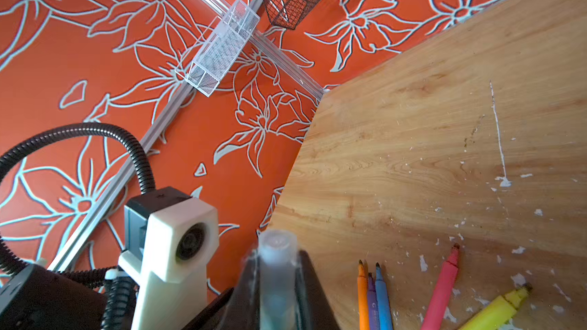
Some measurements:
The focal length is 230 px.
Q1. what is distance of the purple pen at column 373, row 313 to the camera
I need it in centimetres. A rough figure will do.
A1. Approximately 32 centimetres.

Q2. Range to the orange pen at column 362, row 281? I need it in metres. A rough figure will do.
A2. Around 0.35 metres.

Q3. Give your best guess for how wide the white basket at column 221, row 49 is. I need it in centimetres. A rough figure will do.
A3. 10 centimetres or so.

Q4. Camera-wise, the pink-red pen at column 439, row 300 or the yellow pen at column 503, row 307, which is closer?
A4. The yellow pen is closest.

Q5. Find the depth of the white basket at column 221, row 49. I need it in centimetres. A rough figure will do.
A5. Roughly 65 centimetres from the viewpoint.

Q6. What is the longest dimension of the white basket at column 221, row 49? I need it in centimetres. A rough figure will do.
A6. I'd put the white basket at column 221, row 49 at 28 centimetres.

